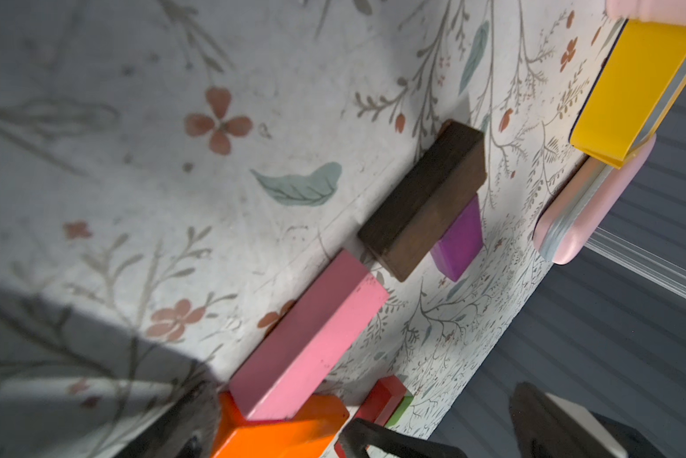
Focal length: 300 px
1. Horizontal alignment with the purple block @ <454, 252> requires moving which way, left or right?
Right
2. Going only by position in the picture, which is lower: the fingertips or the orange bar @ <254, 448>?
The orange bar @ <254, 448>
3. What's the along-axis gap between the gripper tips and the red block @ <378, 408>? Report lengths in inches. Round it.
Approximately 3 in
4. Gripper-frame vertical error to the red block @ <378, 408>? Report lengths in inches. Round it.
Down: 5 in
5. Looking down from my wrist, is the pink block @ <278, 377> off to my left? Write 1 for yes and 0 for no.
1
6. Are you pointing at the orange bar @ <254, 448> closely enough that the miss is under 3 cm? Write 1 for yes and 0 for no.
0
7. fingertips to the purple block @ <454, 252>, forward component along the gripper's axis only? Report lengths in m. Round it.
Approximately 0.07 m
